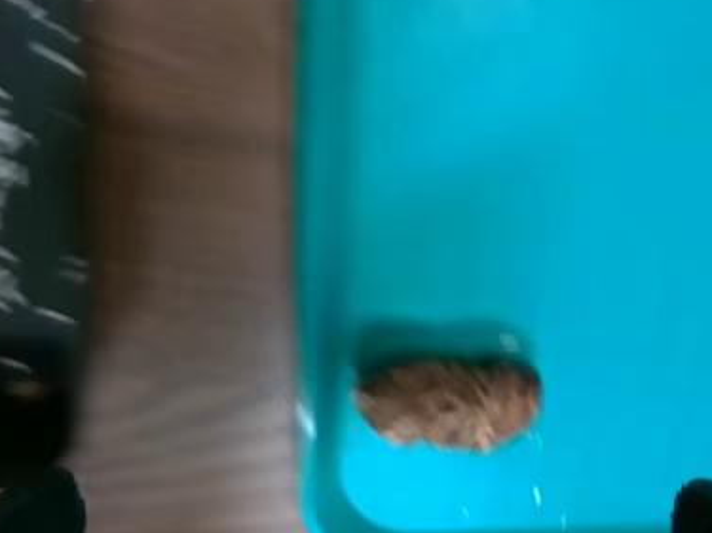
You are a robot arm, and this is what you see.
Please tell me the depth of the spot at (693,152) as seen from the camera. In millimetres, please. 202mm
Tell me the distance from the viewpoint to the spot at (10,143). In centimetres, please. 18.6cm
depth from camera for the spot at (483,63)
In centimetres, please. 18.8cm
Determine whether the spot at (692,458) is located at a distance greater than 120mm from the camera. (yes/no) yes
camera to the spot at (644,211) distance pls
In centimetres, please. 20.7cm
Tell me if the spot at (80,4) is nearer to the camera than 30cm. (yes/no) yes
